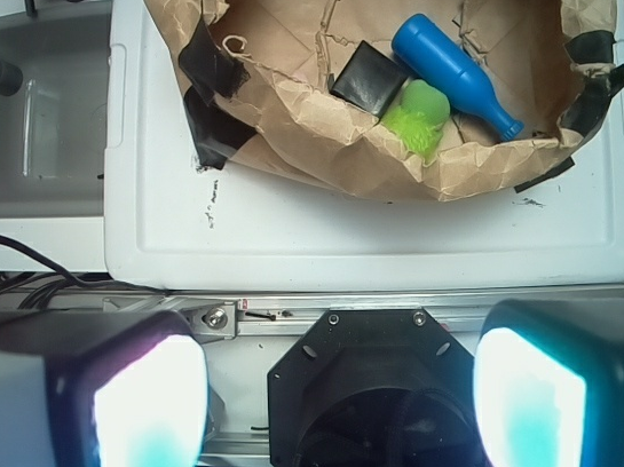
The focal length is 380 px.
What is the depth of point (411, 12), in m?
0.285
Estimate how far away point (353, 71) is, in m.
0.265
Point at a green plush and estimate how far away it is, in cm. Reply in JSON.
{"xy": [417, 120], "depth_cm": 25.4}
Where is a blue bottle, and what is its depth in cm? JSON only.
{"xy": [421, 46], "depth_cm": 25.7}
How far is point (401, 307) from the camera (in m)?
0.271
